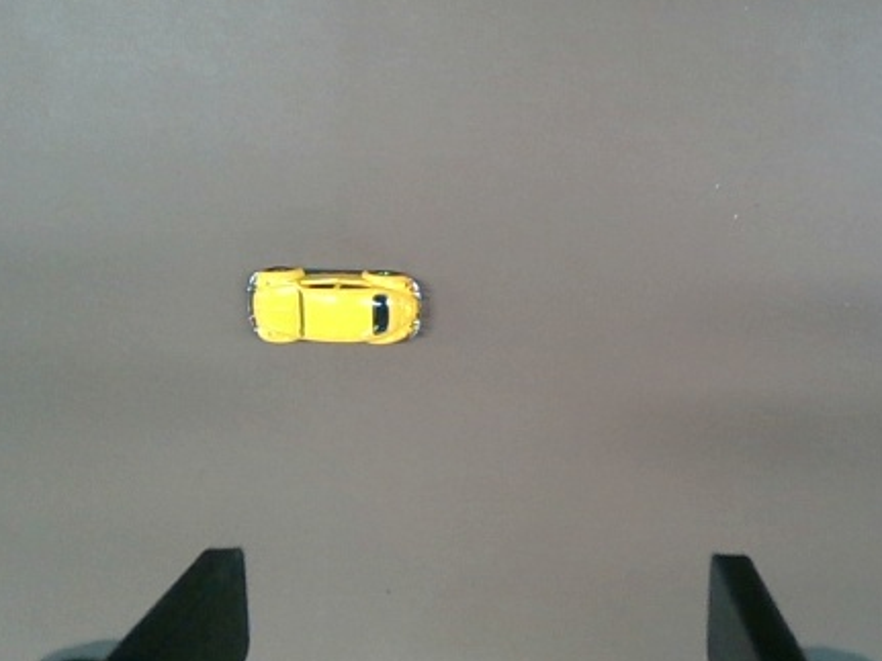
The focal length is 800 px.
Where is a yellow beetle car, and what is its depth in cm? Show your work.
Position in the image: (297, 305)
Edge pixels: (250, 304), (420, 304)
Size in pixels = 420 - 250 = 170 px
True size ≈ 10.7 cm
Depth = focal length · true size / size in pixels = 800 · 10.7 / 170 = 50.4 cm
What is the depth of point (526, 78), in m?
0.500
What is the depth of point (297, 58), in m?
0.498
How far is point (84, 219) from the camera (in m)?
0.515
